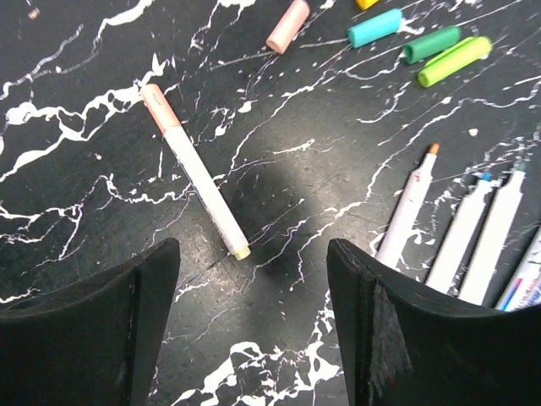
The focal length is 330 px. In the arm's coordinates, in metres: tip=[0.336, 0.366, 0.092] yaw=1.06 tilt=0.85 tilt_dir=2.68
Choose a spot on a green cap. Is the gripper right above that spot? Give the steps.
Green cap: at (440, 40)
Where the gripper would land: (261, 228)
Error right in the image ~ 0.108 m
Error up in the image ~ 0.116 m
Image right, in the arm's axes = (cos(yaw), sin(yaw)) = (cos(1.06), sin(1.06)) = (0.489, 0.872)
Image up, in the arm's axes = (-sin(yaw), cos(yaw)) = (-0.872, 0.489)
Move = error right * image right + error up * image up = 0.108 * (0.489, 0.872) + 0.116 * (-0.872, 0.489) = (-0.048, 0.151) m
New position = tip + move = (0.336, 0.366) + (-0.048, 0.151) = (0.288, 0.517) m
Length of the move = sqrt((-0.048)**2 + 0.151**2) = 0.158 m
Lined up (within 0.02 m)? 0.158 >= 0.02, so no
